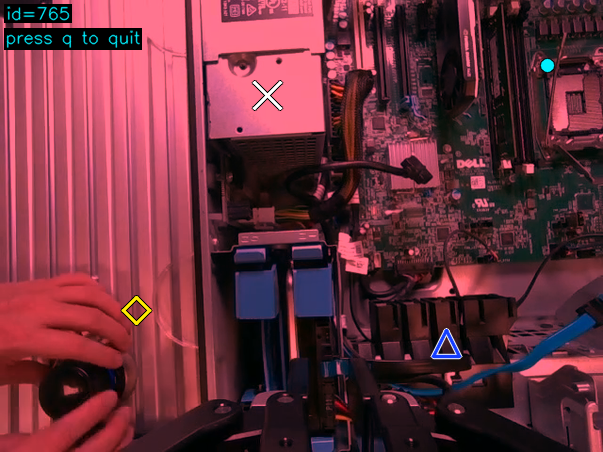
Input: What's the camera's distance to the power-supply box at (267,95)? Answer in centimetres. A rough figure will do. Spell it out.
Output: Twenty centimetres.
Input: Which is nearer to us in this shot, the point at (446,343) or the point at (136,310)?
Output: The point at (446,343).
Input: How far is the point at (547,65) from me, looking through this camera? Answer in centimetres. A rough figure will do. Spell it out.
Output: Thirty-four centimetres.
